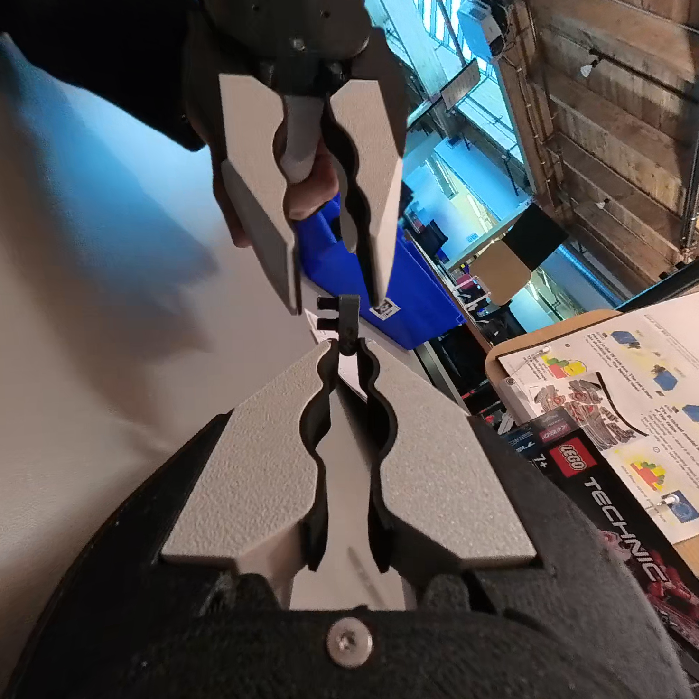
Of the spot at (674, 621) and the spot at (508, 412), the one nearer the lens is the spot at (674, 621).
In terms of distance to the camera, between the spot at (336, 689) and the spot at (478, 381) the larger belongs to the spot at (478, 381).
From the viewpoint of this photo, the spot at (59, 655) is 49 millimetres away.
Given the spot at (260, 662) and the spot at (290, 45), the farther one from the lens is the spot at (290, 45).
